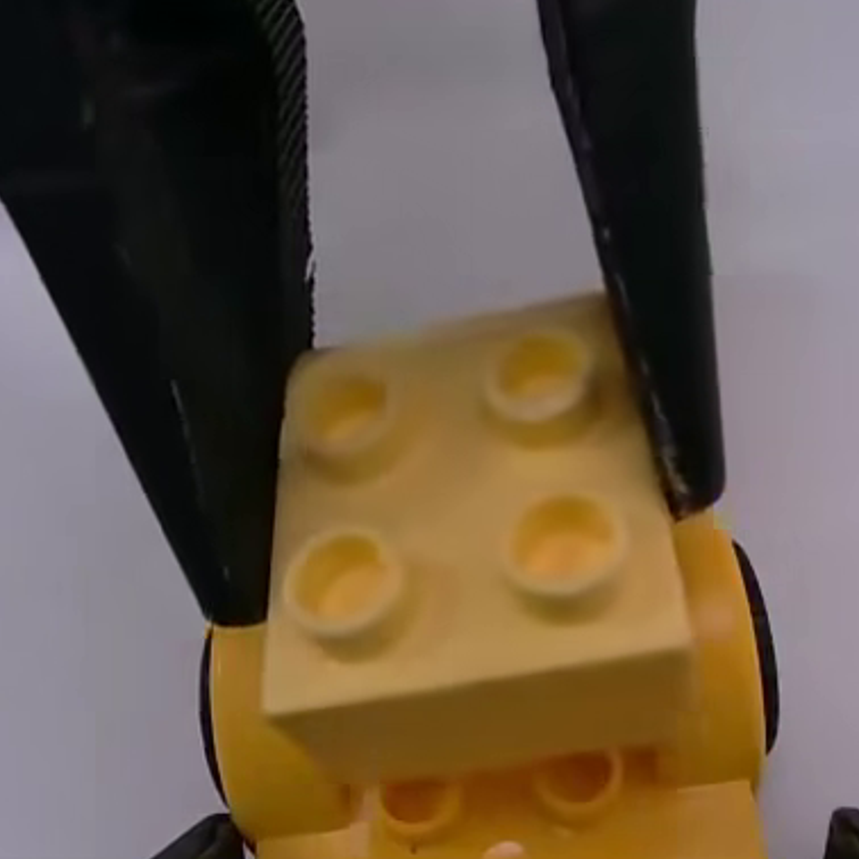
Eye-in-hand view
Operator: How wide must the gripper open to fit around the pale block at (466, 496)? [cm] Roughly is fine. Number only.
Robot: 3
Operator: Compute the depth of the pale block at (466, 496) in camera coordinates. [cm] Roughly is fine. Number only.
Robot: 8
